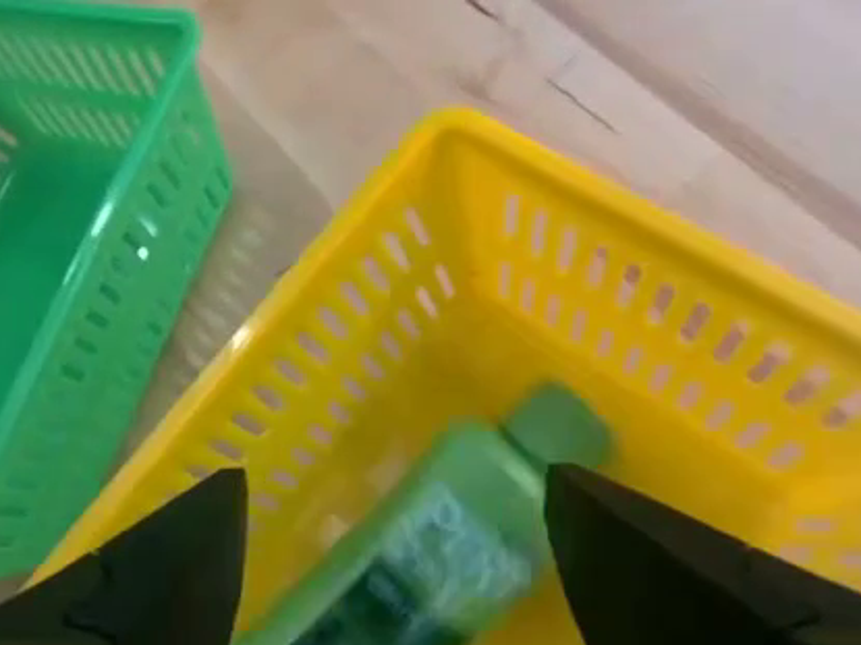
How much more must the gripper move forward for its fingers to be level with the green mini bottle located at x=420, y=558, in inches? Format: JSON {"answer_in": 0.4}
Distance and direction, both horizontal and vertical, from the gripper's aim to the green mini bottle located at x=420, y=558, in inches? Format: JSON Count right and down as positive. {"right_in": 0.1, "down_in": 0.8}
